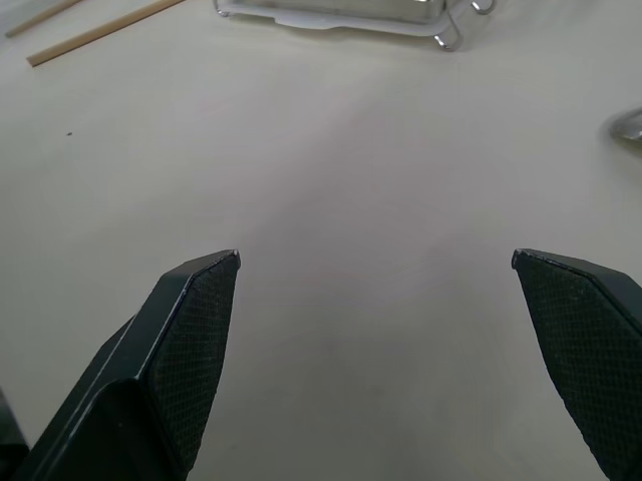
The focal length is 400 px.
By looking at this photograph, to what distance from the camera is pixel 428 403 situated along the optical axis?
3.62 inches

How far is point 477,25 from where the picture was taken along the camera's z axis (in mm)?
231

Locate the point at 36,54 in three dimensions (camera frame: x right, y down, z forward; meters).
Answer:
(-0.227, -0.150, 0.318)

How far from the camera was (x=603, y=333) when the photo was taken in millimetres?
68

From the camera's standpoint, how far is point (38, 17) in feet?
1.264

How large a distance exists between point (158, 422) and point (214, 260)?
36 millimetres

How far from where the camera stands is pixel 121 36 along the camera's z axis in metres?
0.317

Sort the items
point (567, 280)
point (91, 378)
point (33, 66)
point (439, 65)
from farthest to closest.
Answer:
point (33, 66) > point (439, 65) > point (567, 280) > point (91, 378)

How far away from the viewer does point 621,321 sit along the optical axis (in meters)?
0.064

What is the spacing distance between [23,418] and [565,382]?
0.496 feet

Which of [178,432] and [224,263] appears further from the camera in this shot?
[224,263]

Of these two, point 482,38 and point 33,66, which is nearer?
point 482,38

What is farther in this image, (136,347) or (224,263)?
(224,263)

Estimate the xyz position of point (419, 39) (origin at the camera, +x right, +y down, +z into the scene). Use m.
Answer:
(0.061, -0.118, 0.233)

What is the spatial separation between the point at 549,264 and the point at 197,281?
75 millimetres

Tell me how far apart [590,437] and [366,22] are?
0.239 m

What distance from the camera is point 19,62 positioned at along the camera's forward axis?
315 mm

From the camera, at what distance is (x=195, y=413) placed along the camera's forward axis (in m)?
0.069

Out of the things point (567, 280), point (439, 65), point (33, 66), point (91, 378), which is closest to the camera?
point (91, 378)

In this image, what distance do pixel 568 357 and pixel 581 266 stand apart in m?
0.018

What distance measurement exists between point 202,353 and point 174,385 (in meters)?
0.011

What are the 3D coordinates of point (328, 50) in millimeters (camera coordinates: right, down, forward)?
(8, -118, 245)

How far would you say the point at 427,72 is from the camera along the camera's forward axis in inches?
8.27
